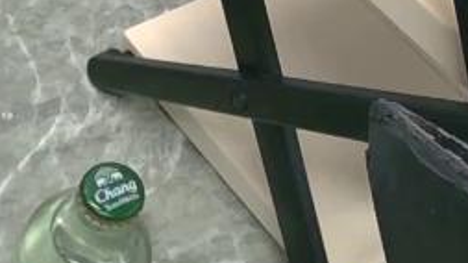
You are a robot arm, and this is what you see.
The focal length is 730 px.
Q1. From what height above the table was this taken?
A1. The camera is at 428 mm.

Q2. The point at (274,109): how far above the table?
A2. Its height is 131 mm.

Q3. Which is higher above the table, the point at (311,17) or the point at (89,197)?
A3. It's the point at (89,197).

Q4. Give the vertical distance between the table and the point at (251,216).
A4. It's 0 mm up.

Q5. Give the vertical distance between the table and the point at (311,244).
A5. It's 54 mm up.

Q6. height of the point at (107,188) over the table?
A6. Its height is 168 mm.

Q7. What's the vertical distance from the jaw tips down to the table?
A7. The drop is 309 mm.

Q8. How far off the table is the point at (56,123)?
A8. It's 0 mm up.

